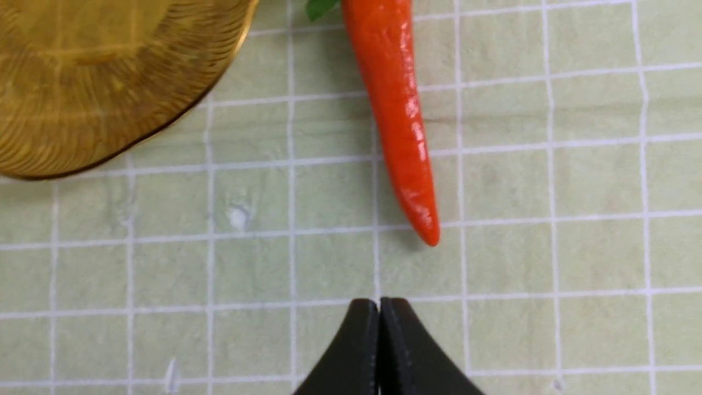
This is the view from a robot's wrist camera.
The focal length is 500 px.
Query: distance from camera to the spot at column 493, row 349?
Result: 27.3 cm
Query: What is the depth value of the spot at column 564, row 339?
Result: 27.0 cm
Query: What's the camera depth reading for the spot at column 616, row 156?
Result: 27.3 cm
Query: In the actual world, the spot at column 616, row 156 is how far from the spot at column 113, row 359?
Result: 30.5 cm
